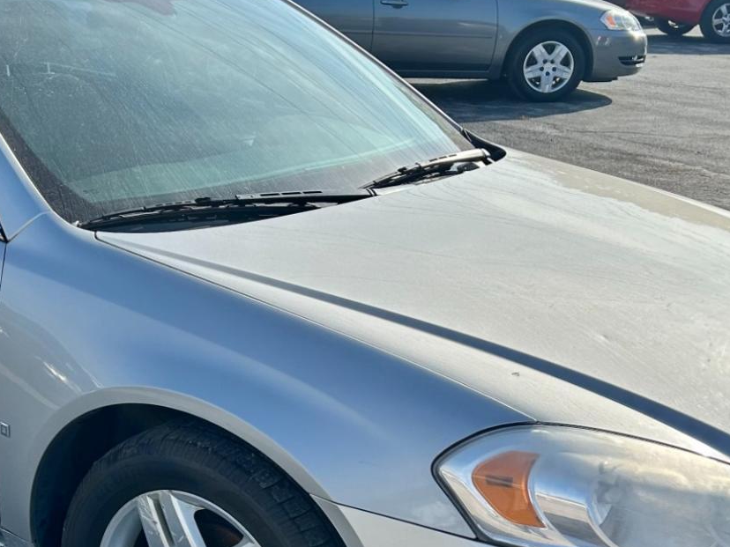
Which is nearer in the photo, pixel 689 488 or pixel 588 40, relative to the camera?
pixel 689 488

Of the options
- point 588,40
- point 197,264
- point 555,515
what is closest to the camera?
point 555,515

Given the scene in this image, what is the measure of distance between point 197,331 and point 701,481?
3.04 feet

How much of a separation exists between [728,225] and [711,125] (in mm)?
7449

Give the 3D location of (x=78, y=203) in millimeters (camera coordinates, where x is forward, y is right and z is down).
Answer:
(2792, -613, -150)

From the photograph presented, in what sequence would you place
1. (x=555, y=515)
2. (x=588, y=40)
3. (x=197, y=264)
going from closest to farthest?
(x=555, y=515) < (x=197, y=264) < (x=588, y=40)

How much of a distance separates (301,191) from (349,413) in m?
0.96

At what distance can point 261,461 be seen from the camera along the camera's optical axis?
2383 millimetres

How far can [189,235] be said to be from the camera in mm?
2760

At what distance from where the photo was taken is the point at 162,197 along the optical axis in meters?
2.92

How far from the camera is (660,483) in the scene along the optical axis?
222 centimetres

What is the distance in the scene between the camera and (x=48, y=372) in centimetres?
260

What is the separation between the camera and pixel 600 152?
9386 mm

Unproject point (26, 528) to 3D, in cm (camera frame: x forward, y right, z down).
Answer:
(276, -72, 55)

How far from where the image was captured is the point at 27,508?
273 centimetres

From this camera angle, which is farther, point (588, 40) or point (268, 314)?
point (588, 40)

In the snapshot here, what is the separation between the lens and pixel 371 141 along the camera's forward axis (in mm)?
3556

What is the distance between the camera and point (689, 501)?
2.22 m

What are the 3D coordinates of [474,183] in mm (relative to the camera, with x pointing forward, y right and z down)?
(3520, 283, -233)

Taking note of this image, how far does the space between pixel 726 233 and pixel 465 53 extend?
8.70 m

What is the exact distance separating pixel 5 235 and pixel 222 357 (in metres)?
0.63

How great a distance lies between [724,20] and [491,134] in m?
9.48
